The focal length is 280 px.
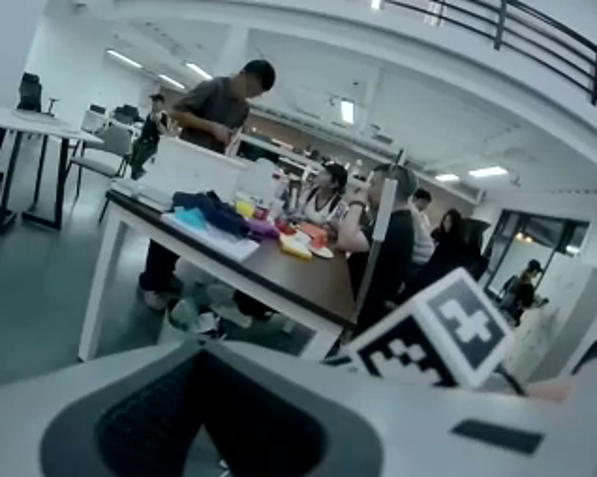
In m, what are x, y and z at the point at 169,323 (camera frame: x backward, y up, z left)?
(-1.090, -0.375, 0.518)

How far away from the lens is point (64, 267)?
1.284m

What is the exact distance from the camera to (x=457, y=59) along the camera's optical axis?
8.441 ft

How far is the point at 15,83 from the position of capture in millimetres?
1273

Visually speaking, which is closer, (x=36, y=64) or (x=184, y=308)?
(x=184, y=308)

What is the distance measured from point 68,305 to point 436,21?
4.309 metres

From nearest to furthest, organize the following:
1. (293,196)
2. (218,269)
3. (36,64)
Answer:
(218,269) < (293,196) < (36,64)

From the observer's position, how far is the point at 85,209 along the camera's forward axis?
6.615 feet

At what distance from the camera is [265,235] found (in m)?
1.058

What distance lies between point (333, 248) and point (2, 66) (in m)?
2.646

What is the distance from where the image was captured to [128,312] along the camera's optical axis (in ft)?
4.298

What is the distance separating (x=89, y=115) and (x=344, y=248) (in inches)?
207.80

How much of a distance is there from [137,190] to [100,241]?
54.24 inches

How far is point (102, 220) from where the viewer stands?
79.66 inches

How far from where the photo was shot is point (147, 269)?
1458 millimetres

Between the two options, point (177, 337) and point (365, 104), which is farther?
point (365, 104)

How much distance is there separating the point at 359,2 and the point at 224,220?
3107 mm

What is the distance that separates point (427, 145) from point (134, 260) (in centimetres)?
401.7

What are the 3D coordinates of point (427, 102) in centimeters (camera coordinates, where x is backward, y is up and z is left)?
(-365.0, 175.7, -182.3)

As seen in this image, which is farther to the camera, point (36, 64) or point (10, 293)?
point (36, 64)

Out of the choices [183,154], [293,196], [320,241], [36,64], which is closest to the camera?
[183,154]

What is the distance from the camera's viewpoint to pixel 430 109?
3.700 meters

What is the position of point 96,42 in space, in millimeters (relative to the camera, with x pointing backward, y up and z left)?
(-3473, 3588, 3430)
